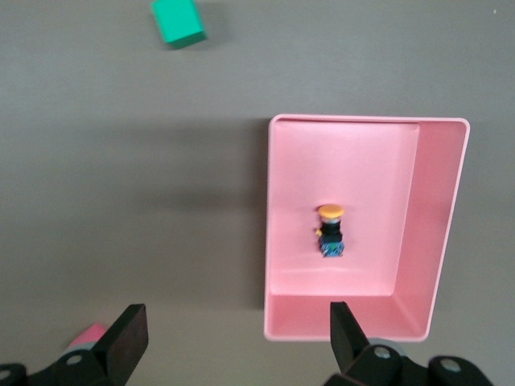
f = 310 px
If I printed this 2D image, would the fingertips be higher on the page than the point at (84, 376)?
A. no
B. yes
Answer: B. yes
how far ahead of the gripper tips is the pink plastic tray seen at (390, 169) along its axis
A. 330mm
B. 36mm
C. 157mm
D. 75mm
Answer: A. 330mm
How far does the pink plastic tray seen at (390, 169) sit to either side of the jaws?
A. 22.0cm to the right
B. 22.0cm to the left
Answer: A. 22.0cm to the right
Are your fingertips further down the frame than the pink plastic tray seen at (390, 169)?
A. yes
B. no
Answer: A. yes
